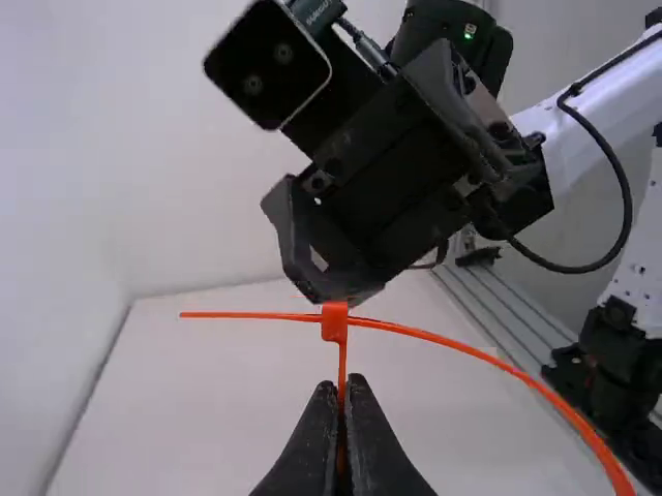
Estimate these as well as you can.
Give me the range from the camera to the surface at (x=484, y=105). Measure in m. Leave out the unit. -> 0.159
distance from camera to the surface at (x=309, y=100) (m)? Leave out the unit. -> 0.192
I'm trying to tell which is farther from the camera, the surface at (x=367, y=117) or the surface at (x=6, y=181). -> surface at (x=6, y=181)
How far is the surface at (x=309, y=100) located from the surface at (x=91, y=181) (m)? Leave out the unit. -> 0.774
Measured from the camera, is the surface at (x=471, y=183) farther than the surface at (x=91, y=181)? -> no
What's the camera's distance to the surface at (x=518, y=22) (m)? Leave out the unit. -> 0.817
